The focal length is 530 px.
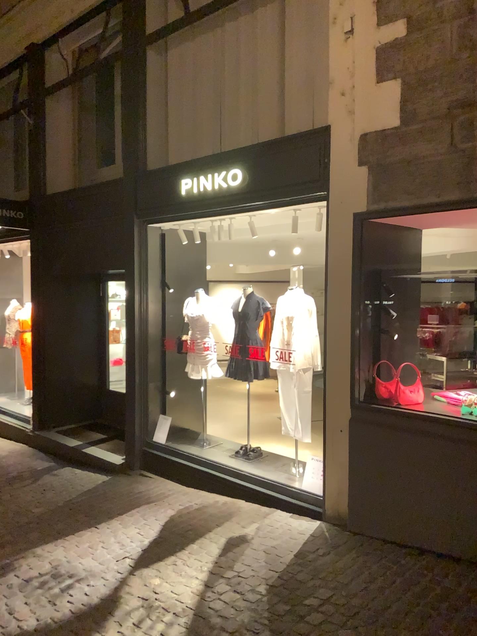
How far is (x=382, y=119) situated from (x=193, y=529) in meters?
3.38

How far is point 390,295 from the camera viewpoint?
4.28 metres

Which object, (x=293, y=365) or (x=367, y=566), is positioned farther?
(x=293, y=365)

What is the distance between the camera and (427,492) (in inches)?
139

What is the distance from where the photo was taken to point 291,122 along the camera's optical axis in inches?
171

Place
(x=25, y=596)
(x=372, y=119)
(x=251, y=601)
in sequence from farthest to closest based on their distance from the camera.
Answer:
1. (x=372, y=119)
2. (x=25, y=596)
3. (x=251, y=601)

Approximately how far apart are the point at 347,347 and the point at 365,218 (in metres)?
0.96

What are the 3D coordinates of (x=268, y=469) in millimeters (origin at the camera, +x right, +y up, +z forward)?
(289, -1484, 4961)

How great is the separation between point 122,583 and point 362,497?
178 centimetres

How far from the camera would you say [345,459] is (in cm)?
402

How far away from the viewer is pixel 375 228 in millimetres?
4195

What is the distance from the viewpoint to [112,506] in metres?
4.78

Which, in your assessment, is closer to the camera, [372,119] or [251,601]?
[251,601]

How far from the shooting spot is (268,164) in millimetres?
4512

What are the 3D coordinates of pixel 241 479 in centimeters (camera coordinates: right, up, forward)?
(3, -157, 494)

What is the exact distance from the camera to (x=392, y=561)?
3404 mm

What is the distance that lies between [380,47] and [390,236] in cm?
140

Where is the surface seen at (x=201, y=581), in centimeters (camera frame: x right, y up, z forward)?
(-23, -171, 335)

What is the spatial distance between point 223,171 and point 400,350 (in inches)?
87.4

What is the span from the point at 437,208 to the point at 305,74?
1586 millimetres

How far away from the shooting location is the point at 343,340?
399 centimetres

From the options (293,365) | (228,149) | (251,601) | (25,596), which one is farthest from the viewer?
(228,149)

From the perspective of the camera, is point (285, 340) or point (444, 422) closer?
point (444, 422)
